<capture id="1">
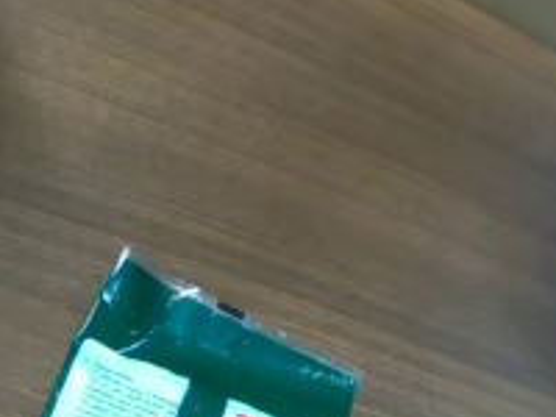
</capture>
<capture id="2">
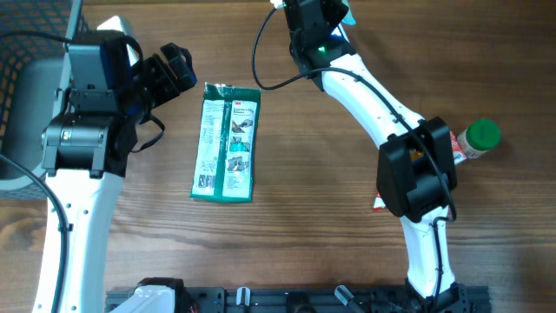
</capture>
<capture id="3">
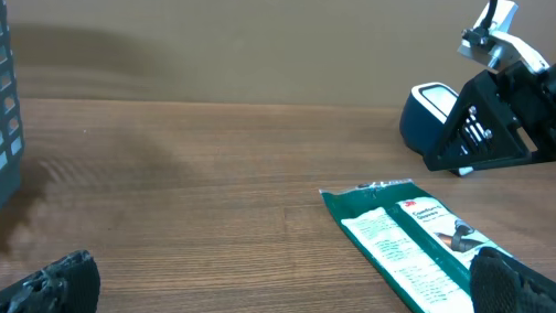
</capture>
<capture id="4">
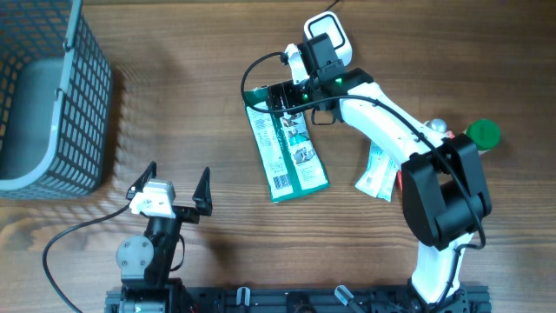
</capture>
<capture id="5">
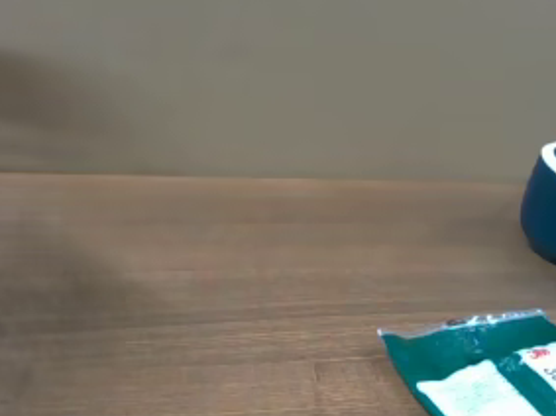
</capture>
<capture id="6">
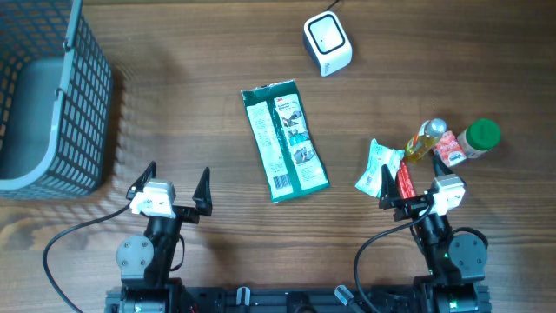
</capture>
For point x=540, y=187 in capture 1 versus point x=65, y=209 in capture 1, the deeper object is point x=540, y=187 in capture 1.
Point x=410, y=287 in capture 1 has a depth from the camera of 49.2 centimeters.
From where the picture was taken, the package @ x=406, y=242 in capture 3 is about 34.6 centimeters away.
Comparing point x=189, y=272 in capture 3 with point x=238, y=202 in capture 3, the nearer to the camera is point x=189, y=272 in capture 3.
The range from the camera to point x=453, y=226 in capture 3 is 36.2 centimeters.
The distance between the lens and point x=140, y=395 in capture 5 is 35.4 centimeters.
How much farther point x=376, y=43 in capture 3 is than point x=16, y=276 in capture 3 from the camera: 31.1 centimeters.
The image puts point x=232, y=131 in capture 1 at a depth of 48.4 centimeters.
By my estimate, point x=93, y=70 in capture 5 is 58.7 centimeters from the camera.
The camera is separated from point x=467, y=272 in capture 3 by 31.4 centimeters.
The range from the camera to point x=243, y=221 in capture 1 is 46.8 centimeters.
